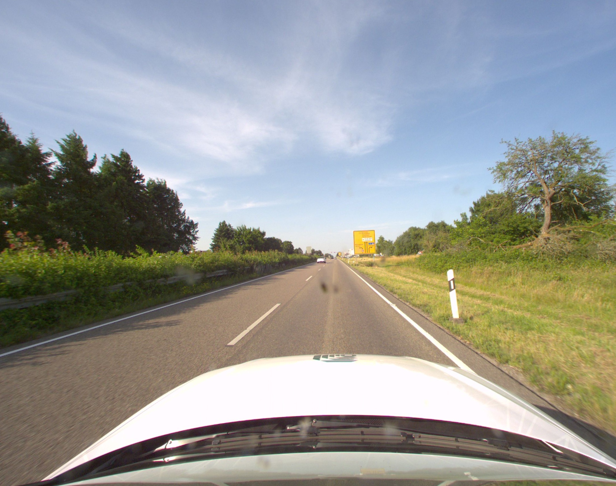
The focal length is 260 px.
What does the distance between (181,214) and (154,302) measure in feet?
142

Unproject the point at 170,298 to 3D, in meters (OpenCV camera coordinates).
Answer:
(-4.89, 2.01, 9.93)

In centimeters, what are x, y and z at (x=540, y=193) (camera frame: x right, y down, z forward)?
(2180, -459, 2307)

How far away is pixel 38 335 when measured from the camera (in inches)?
229

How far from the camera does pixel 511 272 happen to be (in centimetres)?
1280

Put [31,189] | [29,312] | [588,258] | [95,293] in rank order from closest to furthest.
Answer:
[29,312] → [95,293] → [588,258] → [31,189]

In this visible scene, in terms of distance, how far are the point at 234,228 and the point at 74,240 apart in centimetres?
5259

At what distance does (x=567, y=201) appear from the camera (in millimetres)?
20524

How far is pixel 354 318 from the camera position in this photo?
20.6 feet

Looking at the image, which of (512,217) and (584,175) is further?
(512,217)

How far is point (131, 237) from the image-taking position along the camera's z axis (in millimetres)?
32704

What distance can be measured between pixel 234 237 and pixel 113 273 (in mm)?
72476

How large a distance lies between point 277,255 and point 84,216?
1998 cm

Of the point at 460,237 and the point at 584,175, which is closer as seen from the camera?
the point at 584,175

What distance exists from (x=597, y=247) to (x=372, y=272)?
46.0 ft

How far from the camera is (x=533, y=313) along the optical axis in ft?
22.2

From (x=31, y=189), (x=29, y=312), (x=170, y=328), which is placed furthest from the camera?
(x=31, y=189)

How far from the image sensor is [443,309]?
6071 millimetres

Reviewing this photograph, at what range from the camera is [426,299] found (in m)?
8.58

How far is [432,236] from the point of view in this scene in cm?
6957

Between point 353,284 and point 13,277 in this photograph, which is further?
point 353,284

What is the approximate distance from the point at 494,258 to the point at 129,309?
18936 mm

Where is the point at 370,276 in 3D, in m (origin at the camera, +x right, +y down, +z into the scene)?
(4.70, 2.48, 19.15)
